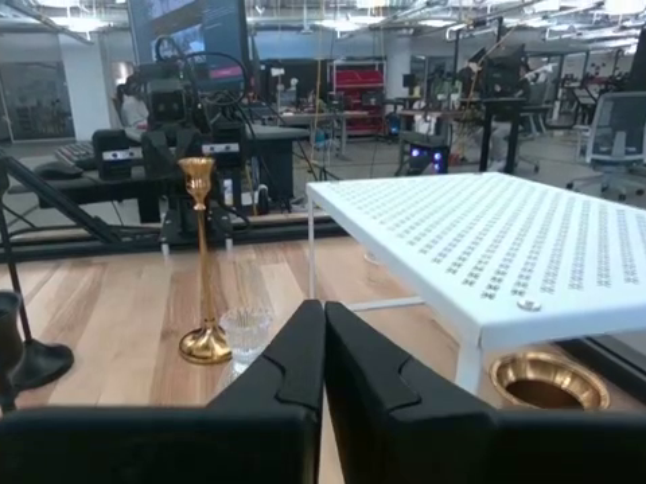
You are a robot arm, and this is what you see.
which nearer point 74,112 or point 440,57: Point 74,112.
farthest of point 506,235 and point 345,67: Point 345,67.
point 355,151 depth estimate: 4.5 meters.
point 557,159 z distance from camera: 4.7 meters.
